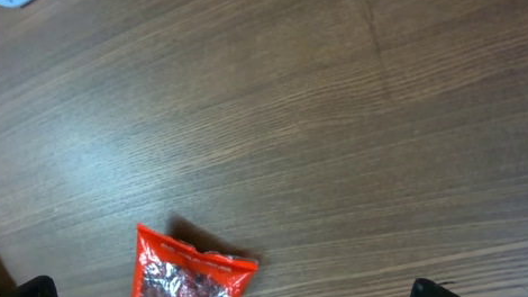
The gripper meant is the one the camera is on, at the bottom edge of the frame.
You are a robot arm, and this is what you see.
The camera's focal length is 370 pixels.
the packet at <189, 281> distance from fingertips ... 9.1 inches
